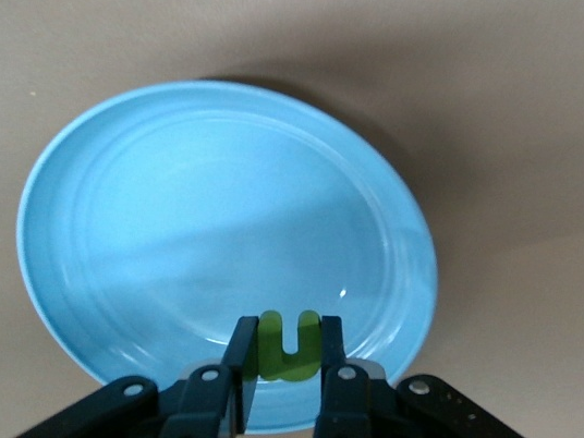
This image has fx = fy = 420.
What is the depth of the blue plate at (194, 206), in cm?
18.9
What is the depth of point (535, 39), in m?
0.171
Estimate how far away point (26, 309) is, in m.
0.242
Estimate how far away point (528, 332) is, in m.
0.228
